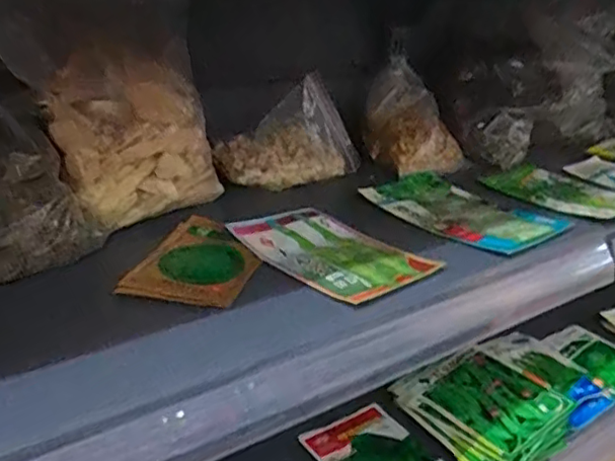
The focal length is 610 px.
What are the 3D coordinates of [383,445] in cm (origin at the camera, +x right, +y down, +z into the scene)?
(9.8, 27.7, 79.2)

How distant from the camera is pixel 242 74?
790 millimetres

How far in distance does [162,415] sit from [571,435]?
674 millimetres

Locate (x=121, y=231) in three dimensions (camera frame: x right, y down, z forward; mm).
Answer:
(-183, 1, 600)

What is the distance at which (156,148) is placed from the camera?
585mm

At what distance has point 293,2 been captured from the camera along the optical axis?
0.785 m

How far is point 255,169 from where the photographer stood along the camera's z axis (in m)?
0.731

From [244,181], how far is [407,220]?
7.80 inches

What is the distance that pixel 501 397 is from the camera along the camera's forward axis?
791mm

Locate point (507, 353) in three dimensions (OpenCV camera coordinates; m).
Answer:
(0.314, 0.193, 0.969)

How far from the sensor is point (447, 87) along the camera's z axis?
912mm

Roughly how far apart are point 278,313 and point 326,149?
331 mm

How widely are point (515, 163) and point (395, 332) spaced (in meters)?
0.480

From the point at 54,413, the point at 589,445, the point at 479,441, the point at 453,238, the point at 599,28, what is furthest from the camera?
the point at 599,28

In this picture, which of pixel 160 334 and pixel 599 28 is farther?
pixel 599 28

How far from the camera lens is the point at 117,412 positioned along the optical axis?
0.365 meters

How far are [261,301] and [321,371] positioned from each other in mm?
86

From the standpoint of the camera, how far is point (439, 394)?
2.666 feet

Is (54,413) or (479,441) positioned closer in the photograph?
(54,413)

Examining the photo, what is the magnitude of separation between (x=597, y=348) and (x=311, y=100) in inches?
26.12

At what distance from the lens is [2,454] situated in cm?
33.3

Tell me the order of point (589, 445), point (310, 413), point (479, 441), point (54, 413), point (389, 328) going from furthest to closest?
point (589, 445) > point (479, 441) > point (389, 328) > point (310, 413) > point (54, 413)

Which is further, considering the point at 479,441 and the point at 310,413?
the point at 479,441
